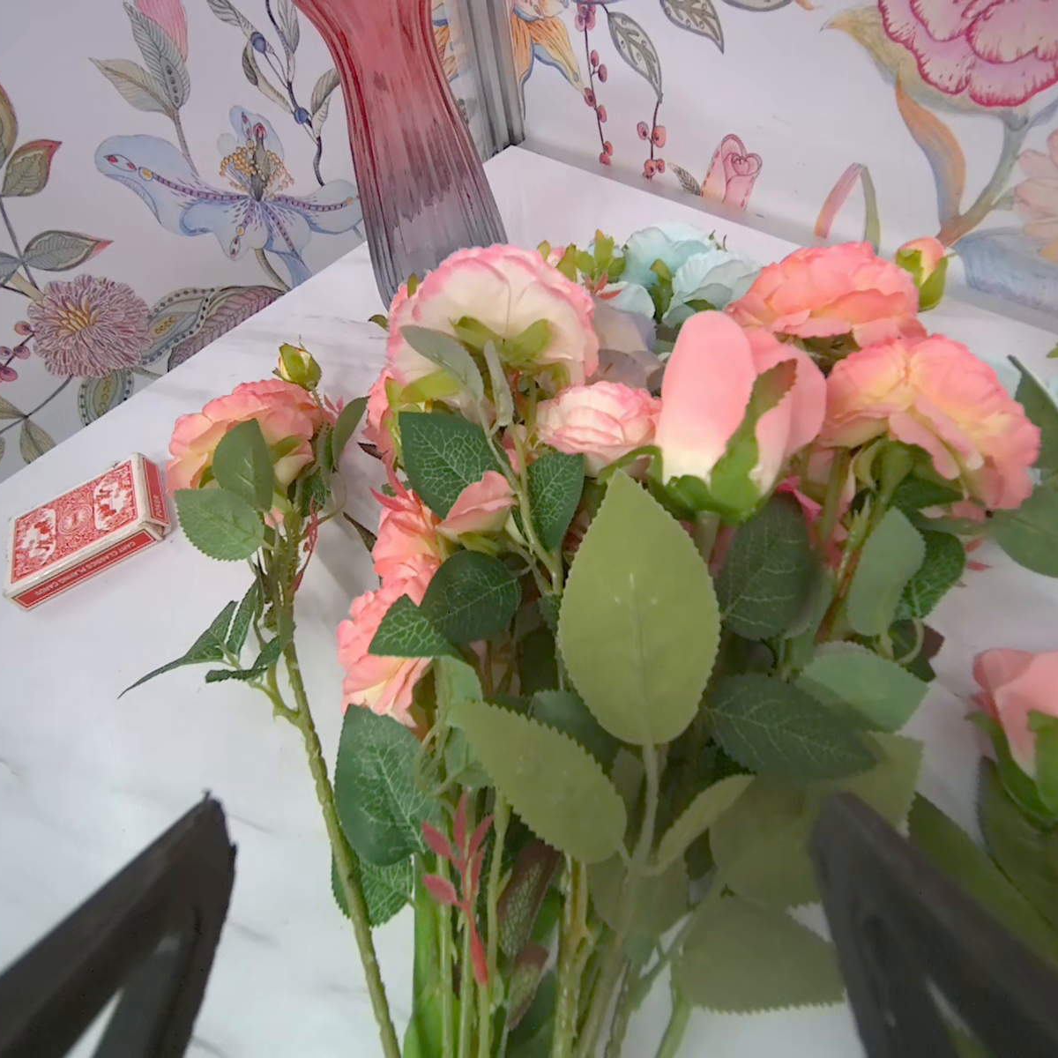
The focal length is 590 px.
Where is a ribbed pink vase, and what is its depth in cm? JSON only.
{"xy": [428, 207], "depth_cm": 37.1}
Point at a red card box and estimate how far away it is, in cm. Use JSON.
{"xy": [100, 523], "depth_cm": 37.6}
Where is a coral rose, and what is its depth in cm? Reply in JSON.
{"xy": [917, 391], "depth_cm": 20.6}
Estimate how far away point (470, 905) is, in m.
0.173
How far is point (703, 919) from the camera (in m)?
0.182
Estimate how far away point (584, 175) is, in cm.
54.6
